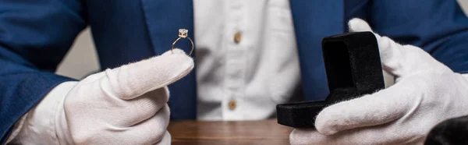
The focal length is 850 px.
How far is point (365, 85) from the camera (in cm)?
65.4
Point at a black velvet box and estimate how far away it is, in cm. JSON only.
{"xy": [341, 76], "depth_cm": 68.8}
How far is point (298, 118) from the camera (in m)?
0.645
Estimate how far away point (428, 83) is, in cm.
66.3
